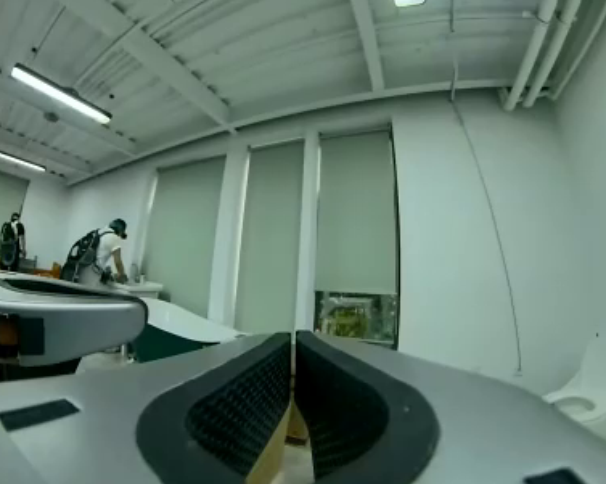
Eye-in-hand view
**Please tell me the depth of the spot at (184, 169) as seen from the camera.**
The spot at (184, 169) lies at roughly 3.04 m from the camera.

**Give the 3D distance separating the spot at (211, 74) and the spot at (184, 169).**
As the crow flies, the spot at (211, 74) to the spot at (184, 169) is 1.50 m.

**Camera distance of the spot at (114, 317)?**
From the lens, the spot at (114, 317) is about 0.11 m away.

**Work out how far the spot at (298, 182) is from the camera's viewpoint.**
The spot at (298, 182) sits 2.38 m from the camera.

